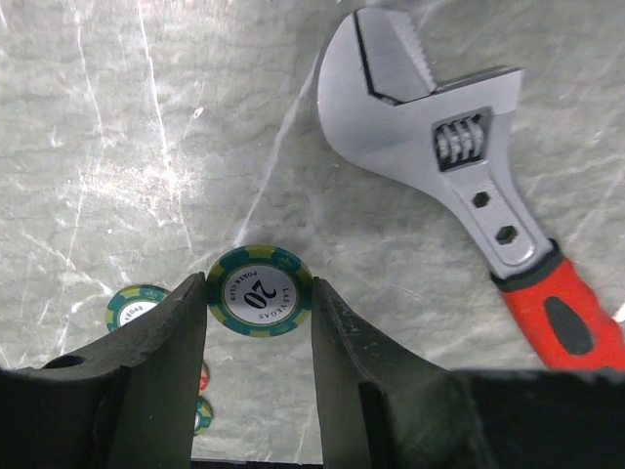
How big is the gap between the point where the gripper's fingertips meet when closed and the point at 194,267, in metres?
0.049

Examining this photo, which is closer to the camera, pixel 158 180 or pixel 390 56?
pixel 390 56

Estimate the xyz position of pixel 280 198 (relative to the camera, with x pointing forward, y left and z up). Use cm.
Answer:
(17.1, 1.3, 1.4)

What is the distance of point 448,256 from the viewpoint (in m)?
0.190

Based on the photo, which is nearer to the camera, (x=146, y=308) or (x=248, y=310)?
(x=248, y=310)

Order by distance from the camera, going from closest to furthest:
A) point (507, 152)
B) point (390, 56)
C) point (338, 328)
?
point (338, 328) < point (390, 56) < point (507, 152)

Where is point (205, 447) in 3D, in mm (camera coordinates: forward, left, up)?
(239, 62, -124)

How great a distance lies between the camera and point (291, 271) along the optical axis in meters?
0.147

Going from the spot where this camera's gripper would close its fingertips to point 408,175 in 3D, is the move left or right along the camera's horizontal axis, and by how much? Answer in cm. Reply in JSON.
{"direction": "right", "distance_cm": 5.3}

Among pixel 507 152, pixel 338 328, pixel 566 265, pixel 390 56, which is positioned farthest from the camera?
pixel 566 265

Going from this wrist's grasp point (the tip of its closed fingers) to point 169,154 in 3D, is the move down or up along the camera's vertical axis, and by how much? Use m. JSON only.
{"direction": "up", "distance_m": 0.049}

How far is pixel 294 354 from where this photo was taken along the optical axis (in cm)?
21.1

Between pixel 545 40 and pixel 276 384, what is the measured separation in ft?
0.620

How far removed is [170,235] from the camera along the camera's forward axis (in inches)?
6.89

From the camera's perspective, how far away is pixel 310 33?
0.144m

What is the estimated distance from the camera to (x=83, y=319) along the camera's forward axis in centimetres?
19.1

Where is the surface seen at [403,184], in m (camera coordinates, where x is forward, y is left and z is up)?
(0.173, -0.036, 0.020)

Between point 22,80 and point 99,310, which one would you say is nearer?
point 22,80

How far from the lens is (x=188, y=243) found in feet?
0.582

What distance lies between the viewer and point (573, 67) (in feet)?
0.517

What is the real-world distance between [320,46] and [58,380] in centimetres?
13.6

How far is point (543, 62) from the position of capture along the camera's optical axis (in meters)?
0.156

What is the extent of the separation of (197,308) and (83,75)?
3.88 inches

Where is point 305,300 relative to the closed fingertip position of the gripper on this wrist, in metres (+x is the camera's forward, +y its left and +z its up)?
(0.004, -0.015, -0.005)

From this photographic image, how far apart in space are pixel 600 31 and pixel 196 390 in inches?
6.94

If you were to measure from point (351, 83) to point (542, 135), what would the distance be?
82mm

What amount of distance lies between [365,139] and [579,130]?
87 millimetres
